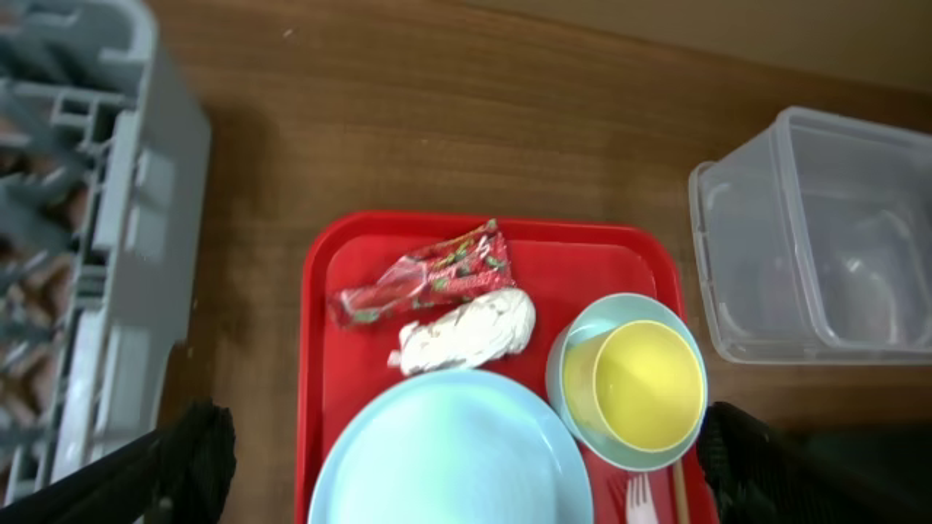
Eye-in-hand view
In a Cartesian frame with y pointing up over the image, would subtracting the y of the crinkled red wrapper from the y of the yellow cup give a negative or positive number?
Negative.
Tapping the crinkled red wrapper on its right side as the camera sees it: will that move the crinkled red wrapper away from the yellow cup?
Yes.
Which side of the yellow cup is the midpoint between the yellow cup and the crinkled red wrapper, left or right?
Left.
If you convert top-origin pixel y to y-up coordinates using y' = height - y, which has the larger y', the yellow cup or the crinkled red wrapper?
The crinkled red wrapper.
